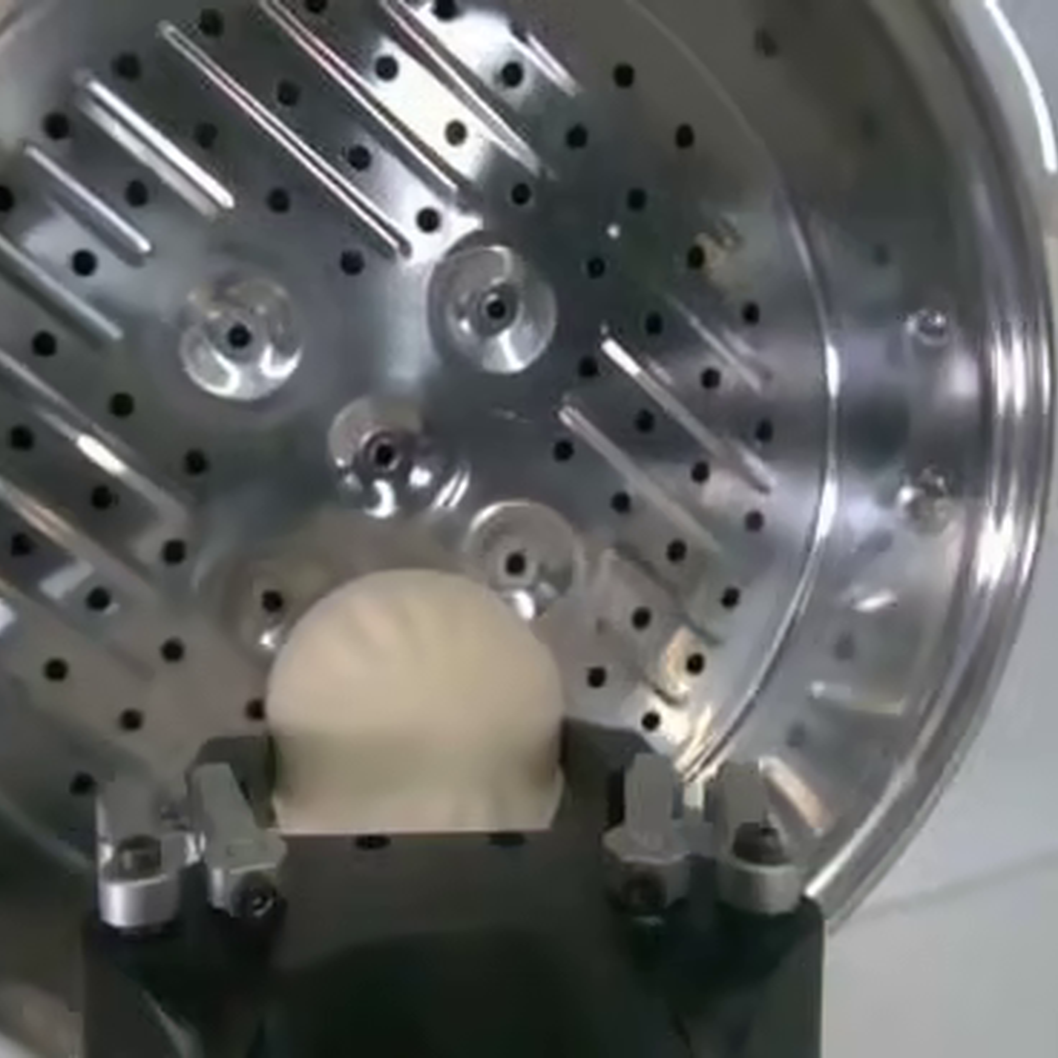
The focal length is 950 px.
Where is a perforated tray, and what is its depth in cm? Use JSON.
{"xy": [162, 490], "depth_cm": 25.6}
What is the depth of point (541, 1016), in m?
0.124
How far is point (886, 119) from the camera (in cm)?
23.3
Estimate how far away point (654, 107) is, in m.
0.267
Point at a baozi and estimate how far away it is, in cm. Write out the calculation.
Position in the image: (412, 702)
Opposite edges: (268, 701), (564, 701)
Apparent size = 564 - 268 = 296 px
True size ≈ 7.3 cm
Distance = focal length * true size / apparent size = 950 * 7.3 / 296 = 23.4 cm
